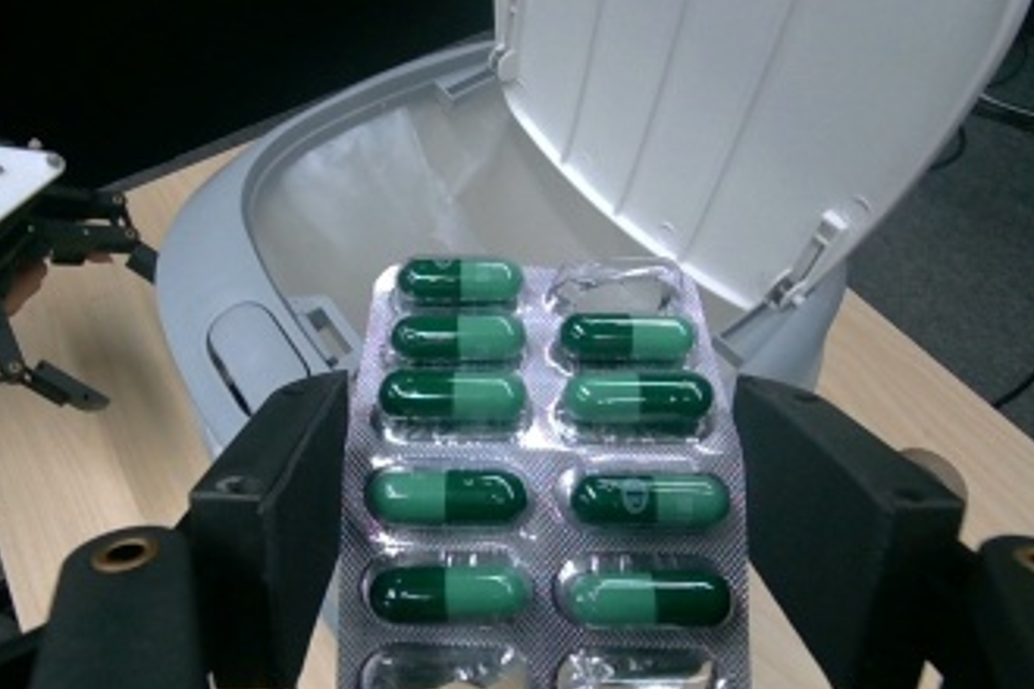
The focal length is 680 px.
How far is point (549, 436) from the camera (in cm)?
8.7
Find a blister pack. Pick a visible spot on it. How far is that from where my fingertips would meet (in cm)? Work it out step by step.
Where the fingertips would meet: at (526, 409), depth ≈ 11.2 cm
Blister pack: at (543, 624), depth ≈ 7.9 cm
Ahead = object depth - fingertip depth = 7.9 - 11.2 = -3.3 cm
Right of the fingertips ≈ 0.0 cm
Down from the fingertips ≈ 2.3 cm
Distance = √(ahead² + right² + down²) = √((-3.3)² + 0.0² + 2.3²) = 4.0 cm
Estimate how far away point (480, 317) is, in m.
0.095
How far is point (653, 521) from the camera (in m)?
0.080
